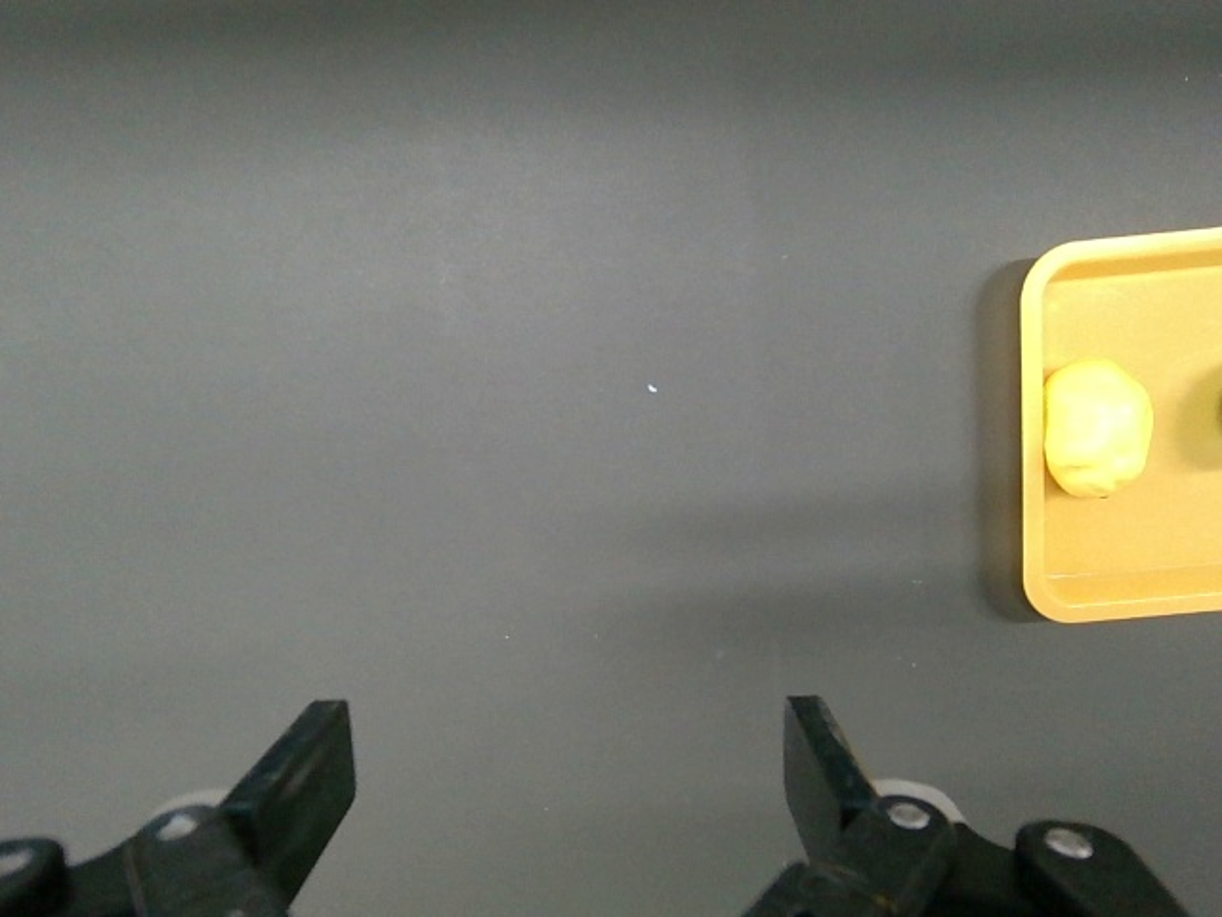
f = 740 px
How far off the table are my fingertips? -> Approximately 14.9 in
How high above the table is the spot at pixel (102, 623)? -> Approximately 0.0 in
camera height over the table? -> Approximately 20.9 in
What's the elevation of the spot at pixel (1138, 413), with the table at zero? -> Approximately 2.0 in
